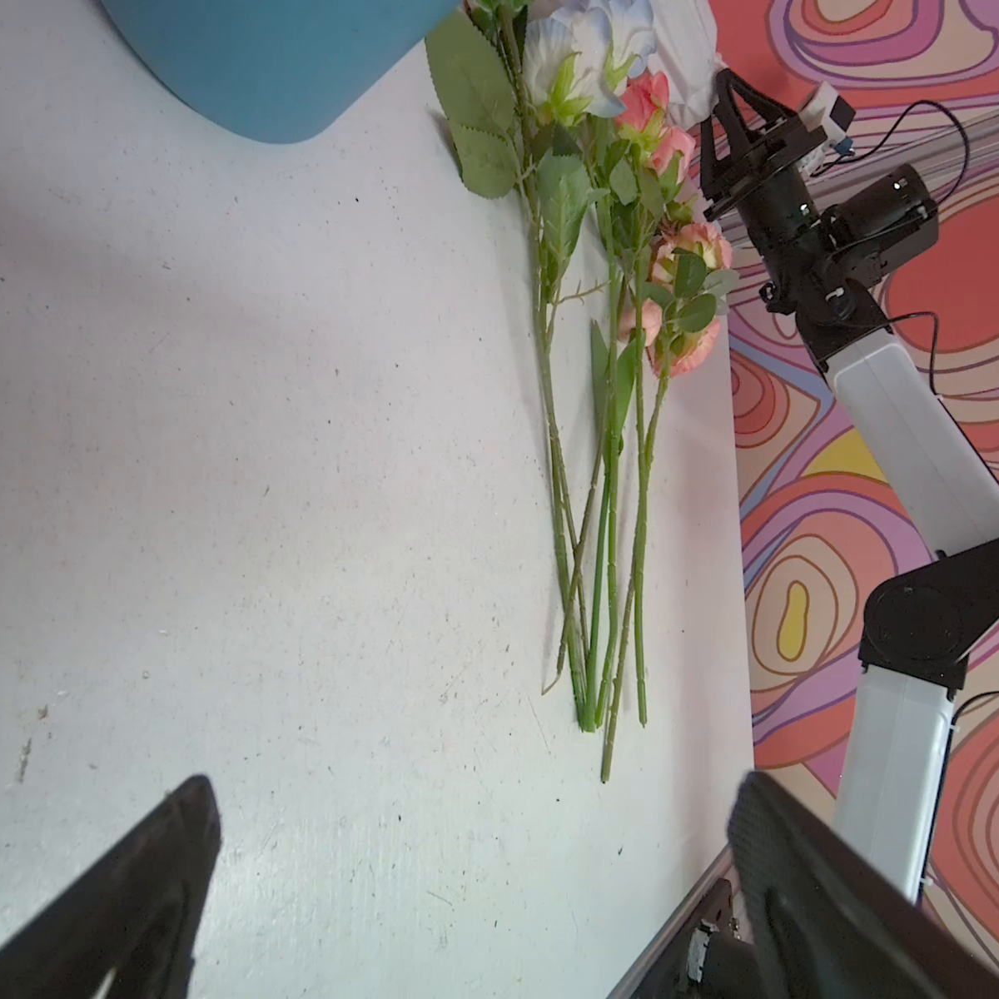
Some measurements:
> A vertical partition drawn in the image halfway between the blue vase located at (268, 64) and the pink rose located at (651, 306) splits the picture in two. Which part holds the blue vase located at (268, 64): right or left?
left
> Would a stick that only spans the distance from the camera to the blue vase located at (268, 64) be long enough to touch the pink rose located at (651, 306) from the camera?
no
> To guard the pink rose located at (651, 306) against a sideways collision with the blue vase located at (268, 64), on which side of the pink rose located at (651, 306) should a bumper go, left or right?
left
